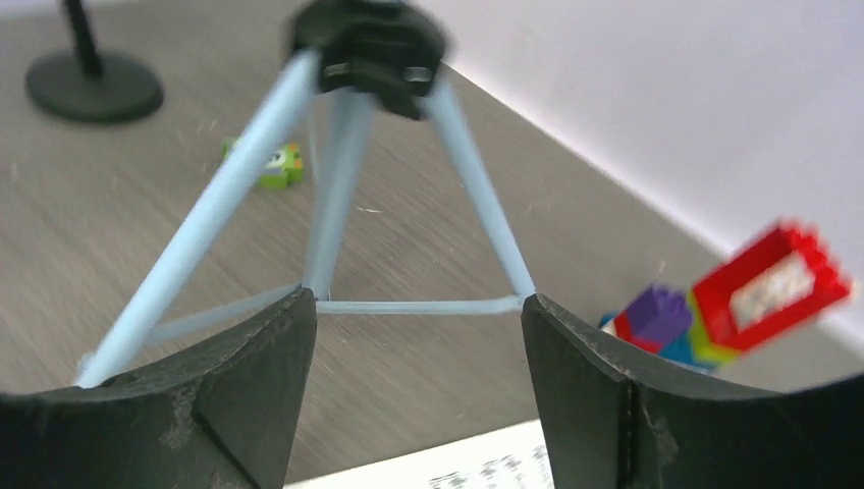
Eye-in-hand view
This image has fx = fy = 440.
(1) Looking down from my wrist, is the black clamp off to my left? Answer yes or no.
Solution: yes
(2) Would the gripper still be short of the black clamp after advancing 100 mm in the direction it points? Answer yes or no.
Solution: no
